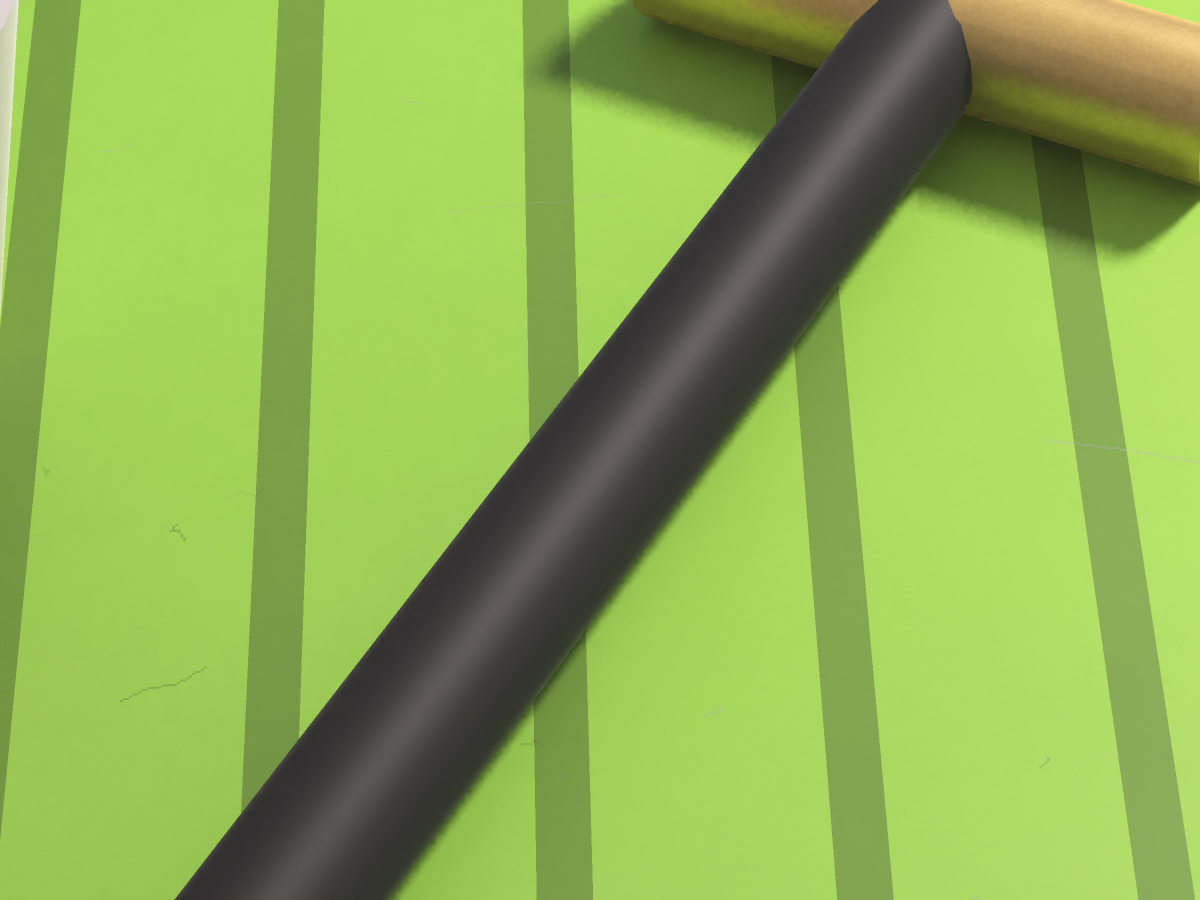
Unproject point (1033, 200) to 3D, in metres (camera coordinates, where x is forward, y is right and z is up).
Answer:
(0.820, 0.076, 0.044)

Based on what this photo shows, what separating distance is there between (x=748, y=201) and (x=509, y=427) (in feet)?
0.180

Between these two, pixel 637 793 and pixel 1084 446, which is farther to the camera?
pixel 1084 446

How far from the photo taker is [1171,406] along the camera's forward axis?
780mm

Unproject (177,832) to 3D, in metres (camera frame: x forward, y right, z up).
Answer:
(0.714, -0.064, -0.058)

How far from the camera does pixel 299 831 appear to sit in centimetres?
67.9

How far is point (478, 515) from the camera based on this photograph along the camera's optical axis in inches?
28.81

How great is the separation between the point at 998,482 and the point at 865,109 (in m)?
0.074

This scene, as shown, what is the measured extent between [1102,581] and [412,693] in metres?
0.121

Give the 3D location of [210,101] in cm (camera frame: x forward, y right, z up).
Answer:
(84.3, -7.0, 6.3)

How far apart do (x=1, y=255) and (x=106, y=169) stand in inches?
2.39

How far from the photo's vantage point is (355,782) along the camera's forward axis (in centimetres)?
68.7

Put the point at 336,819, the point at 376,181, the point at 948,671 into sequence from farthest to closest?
the point at 376,181
the point at 948,671
the point at 336,819

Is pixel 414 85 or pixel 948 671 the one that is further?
pixel 414 85

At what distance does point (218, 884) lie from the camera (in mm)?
672

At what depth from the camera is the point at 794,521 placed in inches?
29.98

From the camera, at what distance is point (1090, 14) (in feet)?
2.674

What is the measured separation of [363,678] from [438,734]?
15mm

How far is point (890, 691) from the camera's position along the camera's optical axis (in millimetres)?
733

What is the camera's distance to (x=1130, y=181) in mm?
823

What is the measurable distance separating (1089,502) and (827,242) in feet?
0.206

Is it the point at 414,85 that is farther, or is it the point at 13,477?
the point at 414,85

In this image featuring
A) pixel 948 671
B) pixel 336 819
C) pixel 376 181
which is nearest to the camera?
pixel 336 819
